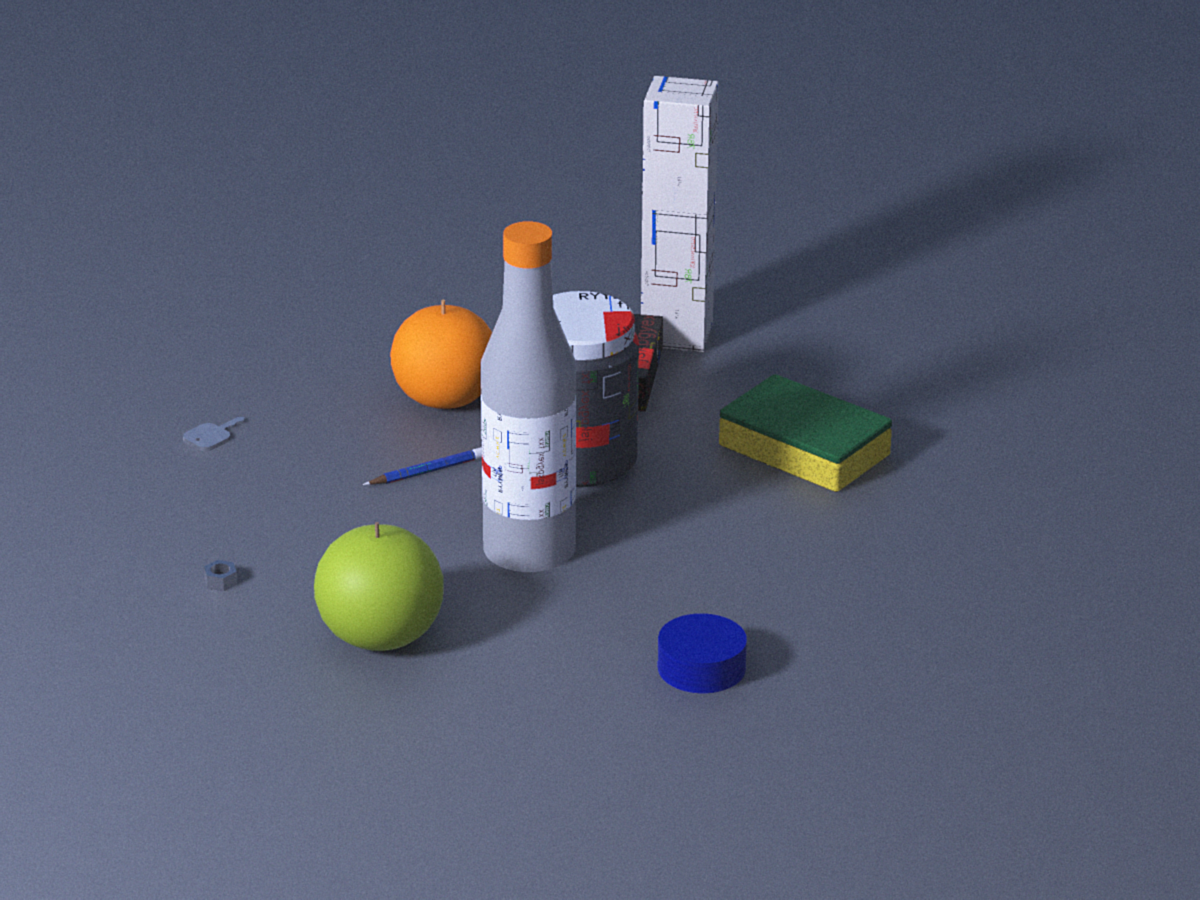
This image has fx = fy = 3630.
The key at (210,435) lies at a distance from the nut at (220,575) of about 0.2 m.
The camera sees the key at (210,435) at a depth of 2.5 m.
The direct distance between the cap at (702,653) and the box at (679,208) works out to 0.4 m.
